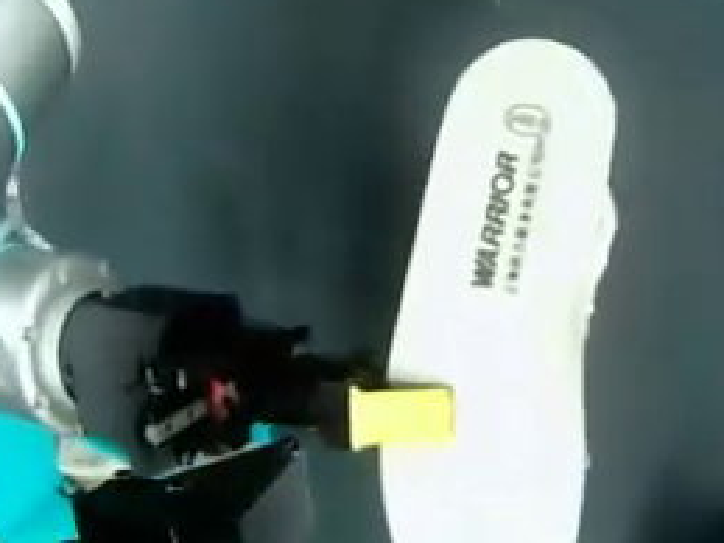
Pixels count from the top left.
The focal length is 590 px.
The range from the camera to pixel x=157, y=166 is 49.3 cm.
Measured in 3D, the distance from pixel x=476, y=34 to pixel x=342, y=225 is 15.8 cm.
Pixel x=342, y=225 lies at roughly 41.4 cm from the camera.
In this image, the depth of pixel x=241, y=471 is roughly 9.8 cm.
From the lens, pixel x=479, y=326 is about 21.8 cm away.
